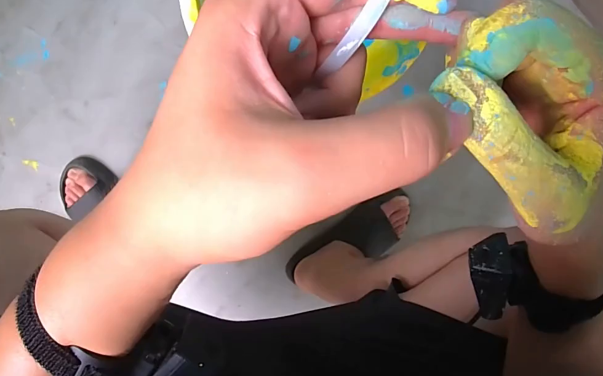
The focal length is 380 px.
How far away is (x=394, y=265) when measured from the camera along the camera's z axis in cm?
49.4

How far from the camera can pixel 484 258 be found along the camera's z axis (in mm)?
222

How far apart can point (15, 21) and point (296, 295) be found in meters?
0.756

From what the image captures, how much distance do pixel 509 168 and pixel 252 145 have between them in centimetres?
8.1

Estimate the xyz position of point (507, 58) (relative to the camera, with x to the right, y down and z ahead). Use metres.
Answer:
(0.068, -0.041, 0.104)

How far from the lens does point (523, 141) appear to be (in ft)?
0.345

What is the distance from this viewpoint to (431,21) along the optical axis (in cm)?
13.3

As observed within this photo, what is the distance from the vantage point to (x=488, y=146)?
4.35 inches

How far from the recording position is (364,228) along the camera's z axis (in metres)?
0.689

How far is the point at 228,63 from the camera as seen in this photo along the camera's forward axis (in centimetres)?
10.6

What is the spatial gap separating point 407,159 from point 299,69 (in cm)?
7.5

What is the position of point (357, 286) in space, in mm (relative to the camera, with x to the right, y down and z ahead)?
(81, 142, 528)

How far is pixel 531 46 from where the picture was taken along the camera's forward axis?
10.0 centimetres

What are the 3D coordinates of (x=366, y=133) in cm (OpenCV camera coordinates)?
(1.6, -1.3, 9.0)

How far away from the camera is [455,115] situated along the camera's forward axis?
10.4 cm
